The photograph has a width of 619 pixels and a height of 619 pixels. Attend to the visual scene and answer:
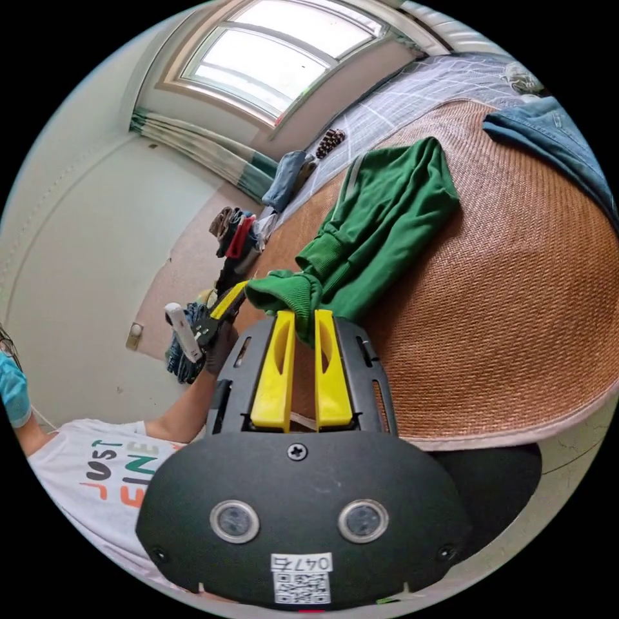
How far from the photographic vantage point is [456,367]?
13.5 cm

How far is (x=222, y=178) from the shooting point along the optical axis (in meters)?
1.788

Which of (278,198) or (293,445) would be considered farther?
(278,198)

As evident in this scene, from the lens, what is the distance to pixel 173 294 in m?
1.317

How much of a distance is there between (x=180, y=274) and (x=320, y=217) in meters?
1.516

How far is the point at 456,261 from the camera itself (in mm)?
166

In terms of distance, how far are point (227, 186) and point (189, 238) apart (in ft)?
3.191

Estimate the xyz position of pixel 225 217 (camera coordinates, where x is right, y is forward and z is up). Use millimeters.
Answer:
(-454, 802, 504)

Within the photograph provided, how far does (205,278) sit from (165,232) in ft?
2.152

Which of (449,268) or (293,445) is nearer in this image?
(293,445)

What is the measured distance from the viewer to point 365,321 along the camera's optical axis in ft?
0.783

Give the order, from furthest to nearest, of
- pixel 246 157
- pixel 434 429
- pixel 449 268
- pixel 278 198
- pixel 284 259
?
pixel 246 157 → pixel 278 198 → pixel 284 259 → pixel 449 268 → pixel 434 429

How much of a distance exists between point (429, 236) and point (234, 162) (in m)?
2.420

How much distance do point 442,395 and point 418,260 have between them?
16.4 cm

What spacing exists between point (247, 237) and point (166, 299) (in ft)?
3.386

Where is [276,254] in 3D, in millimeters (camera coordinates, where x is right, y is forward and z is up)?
(-147, 701, 243)

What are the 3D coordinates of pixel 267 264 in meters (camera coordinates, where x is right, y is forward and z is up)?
(-0.190, 0.739, 0.215)

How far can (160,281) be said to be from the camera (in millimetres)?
1249

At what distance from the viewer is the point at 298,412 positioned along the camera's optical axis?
26.7cm

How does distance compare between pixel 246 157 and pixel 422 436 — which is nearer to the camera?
pixel 422 436

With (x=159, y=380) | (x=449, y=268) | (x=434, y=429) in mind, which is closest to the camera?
(x=434, y=429)

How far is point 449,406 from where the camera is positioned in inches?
4.94

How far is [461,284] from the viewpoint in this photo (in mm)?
155
